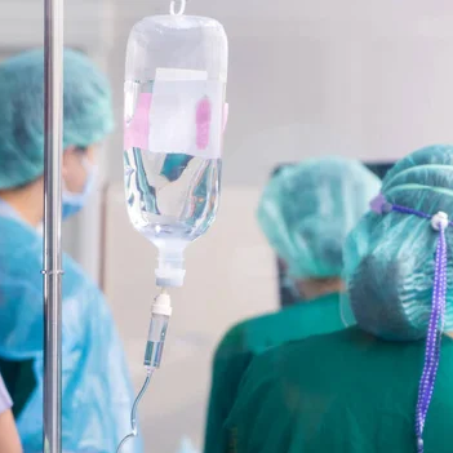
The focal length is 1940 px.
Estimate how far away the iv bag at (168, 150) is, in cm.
211.6
